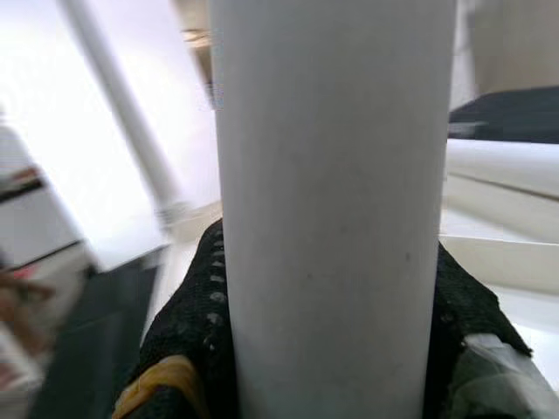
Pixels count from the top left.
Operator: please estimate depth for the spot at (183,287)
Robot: 66mm
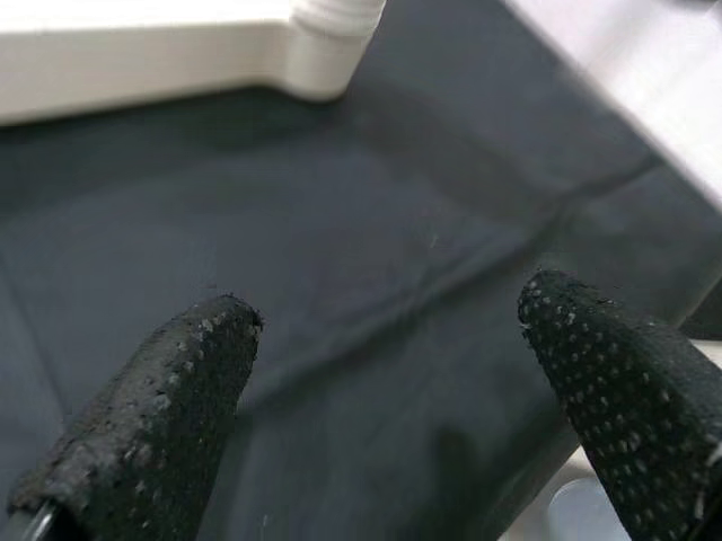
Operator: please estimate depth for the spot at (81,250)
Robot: 200mm
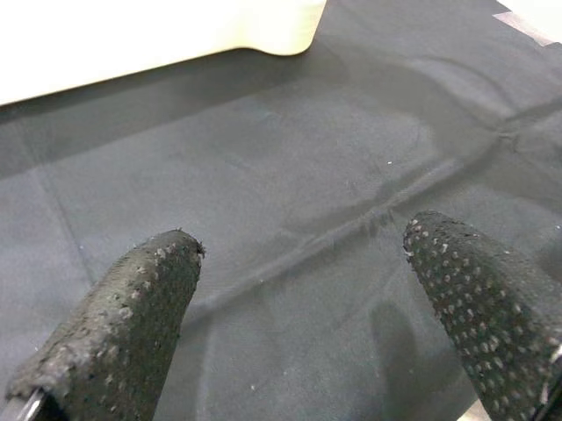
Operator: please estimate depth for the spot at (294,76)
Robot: 294mm
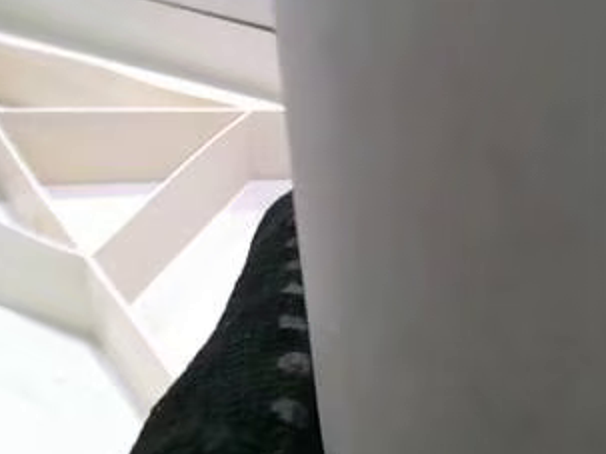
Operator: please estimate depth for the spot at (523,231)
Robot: 54mm
